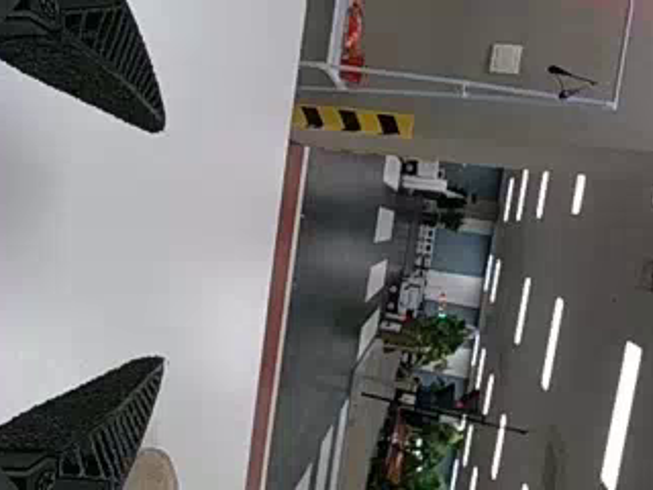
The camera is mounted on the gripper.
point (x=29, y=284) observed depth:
0.9 ft
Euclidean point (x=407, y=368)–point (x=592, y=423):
18.8 ft
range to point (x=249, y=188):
1.6 ft
